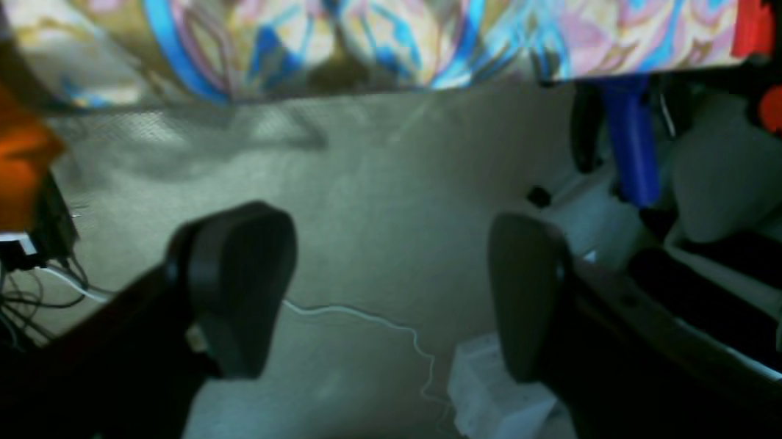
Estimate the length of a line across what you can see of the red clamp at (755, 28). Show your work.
True size ≈ 1.6 cm
Edges: (736, 28), (775, 28)
Apparent size = 775 - 736 = 39 px
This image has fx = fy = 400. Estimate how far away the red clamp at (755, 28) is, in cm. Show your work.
Distance = focal length * true size / apparent size = 400 * 1.6 / 39 = 16.4 cm
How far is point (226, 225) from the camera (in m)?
0.08
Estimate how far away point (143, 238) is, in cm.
87.6
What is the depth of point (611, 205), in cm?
146.8
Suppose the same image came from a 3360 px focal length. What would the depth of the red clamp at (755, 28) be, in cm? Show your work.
Distance = focal length * true size / apparent size = 3360 * 1.6 / 39 = 137.8 cm
